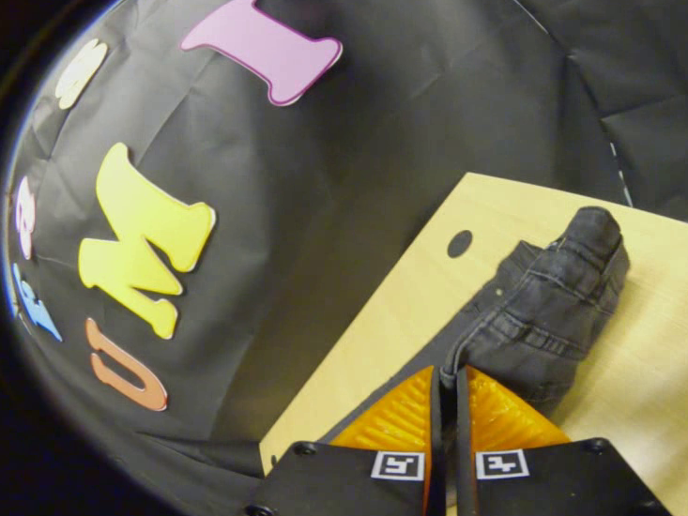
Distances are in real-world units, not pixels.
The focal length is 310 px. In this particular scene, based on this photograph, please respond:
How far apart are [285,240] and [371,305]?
237 mm

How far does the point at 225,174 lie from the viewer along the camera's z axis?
470 millimetres

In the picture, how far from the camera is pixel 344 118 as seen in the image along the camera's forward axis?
47.9 cm

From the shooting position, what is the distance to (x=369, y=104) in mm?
479

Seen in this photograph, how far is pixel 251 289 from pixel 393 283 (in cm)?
28.2

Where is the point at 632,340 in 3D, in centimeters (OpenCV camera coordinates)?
(22.0, 8.3, 14.9)

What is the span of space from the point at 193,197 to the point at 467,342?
50.6 centimetres

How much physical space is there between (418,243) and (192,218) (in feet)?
1.459

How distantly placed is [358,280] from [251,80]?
0.481 metres

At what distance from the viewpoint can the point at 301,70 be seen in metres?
0.421

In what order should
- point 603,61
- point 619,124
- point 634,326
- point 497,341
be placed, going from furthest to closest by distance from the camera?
point 619,124 → point 603,61 → point 634,326 → point 497,341

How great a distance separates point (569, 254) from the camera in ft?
0.415

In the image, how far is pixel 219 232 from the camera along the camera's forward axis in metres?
0.504

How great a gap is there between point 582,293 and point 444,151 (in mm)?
503

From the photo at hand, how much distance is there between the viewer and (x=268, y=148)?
466mm

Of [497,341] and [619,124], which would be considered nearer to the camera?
[497,341]

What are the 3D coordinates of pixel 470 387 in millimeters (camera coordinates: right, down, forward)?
(49, 64, 108)

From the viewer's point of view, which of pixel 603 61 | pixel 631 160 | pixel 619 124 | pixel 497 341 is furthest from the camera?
pixel 631 160

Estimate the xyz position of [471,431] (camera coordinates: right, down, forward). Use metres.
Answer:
(0.037, 0.068, 0.080)

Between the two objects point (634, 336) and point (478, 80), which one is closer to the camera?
point (634, 336)

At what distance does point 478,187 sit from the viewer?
1.685ft

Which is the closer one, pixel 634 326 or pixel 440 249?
pixel 634 326

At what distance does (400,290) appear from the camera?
0.562m
